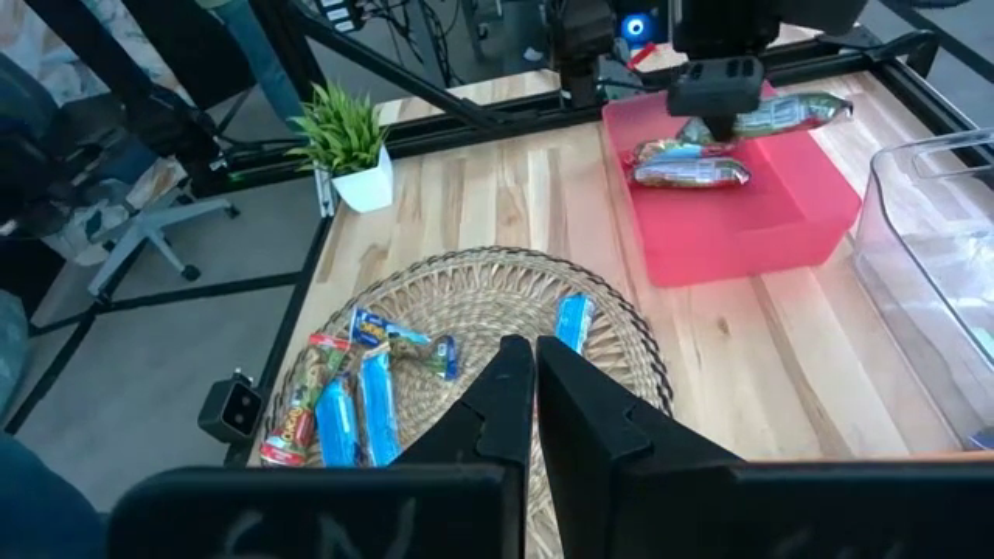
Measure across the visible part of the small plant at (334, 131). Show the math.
Real span ≈ 11.1 cm
Edge pixels: (291, 118), (380, 145)
Span in pixels = √((380 - 291)² + (145 - 118)²) = 93 px
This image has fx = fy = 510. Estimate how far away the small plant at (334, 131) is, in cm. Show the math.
Distance from the camera = focal length × real span / span in pixels = 510 × 11.1 / 93 = 60.9 cm
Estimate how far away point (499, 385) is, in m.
0.080
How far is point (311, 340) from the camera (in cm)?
52.3
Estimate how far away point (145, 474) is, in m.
1.447
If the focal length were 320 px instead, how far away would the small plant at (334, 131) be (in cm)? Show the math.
Distance from the camera = focal length × real span / span in pixels = 320 × 11.1 / 93 = 38.2 cm
